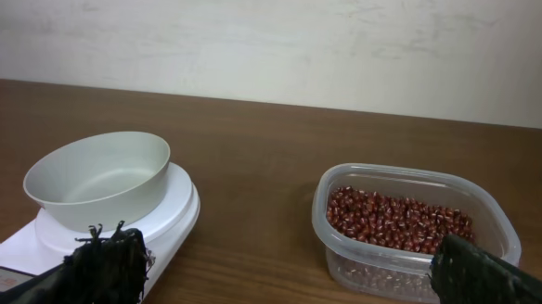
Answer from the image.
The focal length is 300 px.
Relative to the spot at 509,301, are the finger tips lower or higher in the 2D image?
higher
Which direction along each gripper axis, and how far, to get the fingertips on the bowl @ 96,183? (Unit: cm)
left: 21.6 centimeters, down: 10.9 centimeters and forward: 20.0 centimeters
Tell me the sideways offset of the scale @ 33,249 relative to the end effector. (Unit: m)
left: 0.235 meters
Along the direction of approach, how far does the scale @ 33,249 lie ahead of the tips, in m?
~0.129 meters
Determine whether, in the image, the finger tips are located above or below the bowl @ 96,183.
below
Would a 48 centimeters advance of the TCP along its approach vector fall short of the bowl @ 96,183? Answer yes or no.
no
